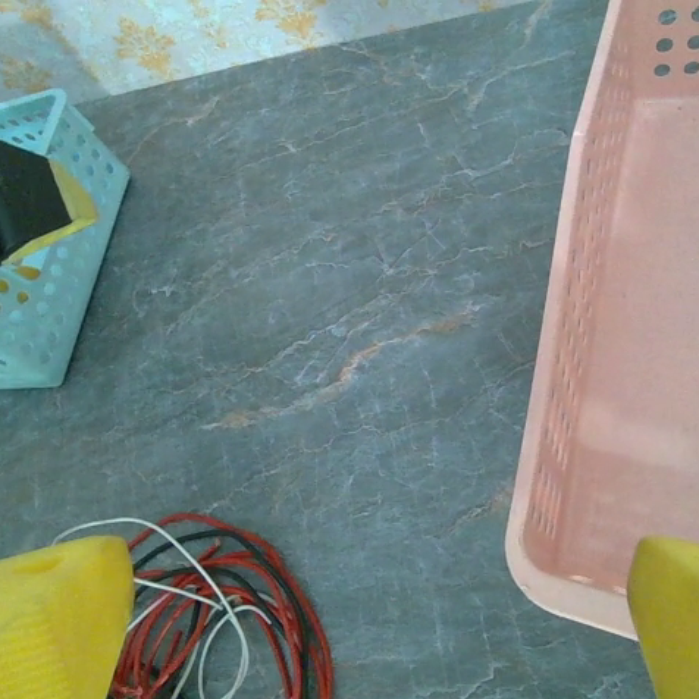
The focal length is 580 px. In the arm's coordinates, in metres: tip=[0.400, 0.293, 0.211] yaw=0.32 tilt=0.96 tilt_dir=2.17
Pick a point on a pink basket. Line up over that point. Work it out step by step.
Pink basket: at (685, 419)
Going straight down, the gripper lands at: (539, 603)
Offset right in the picture ≈ 0.074 m
Offset up in the picture ≈ 0.075 m
Picture right, in the arm's axes = (cos(yaw), sin(yaw)) = (cos(0.32), sin(0.32)) = (0.949, 0.315)
Picture up, in the arm's axes = (-sin(yaw), cos(yaw)) = (-0.315, 0.949)
Move = offset right · picture right + offset up · picture up = 0.074 · (0.949, 0.315) + 0.075 · (-0.315, 0.949) = (0.047, 0.094) m
Target = tip + move = (0.400, 0.293) + (0.047, 0.094) = (0.447, 0.387) m
Length of the move = √(0.047² + 0.094²) = 0.105 m
Lined up to begin with (within 0.02 m)? 0.105 ≥ 0.02, so no
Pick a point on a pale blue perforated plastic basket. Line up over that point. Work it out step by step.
Pale blue perforated plastic basket: at (15, 341)
Going straight down, the gripper lands at: (539, 603)
Offset right in the picture ≈ -0.309 m
Offset up in the picture ≈ 0.159 m
Picture right, in the arm's axes = (cos(yaw), sin(yaw)) = (cos(0.32), sin(0.32)) = (0.949, 0.315)
Picture up, in the arm's axes = (-sin(yaw), cos(yaw)) = (-0.315, 0.949)
Move = offset right · picture right + offset up · picture up = -0.309 · (0.949, 0.315) + 0.159 · (-0.315, 0.949) = (-0.343, 0.054) m
Target = tip + move = (0.400, 0.293) + (-0.343, 0.054) = (0.057, 0.347) m
Length of the move = √((-0.343)² + 0.054²) = 0.347 m
Lined up to begin with (within 0.02 m)? 0.347 ≥ 0.02, so no
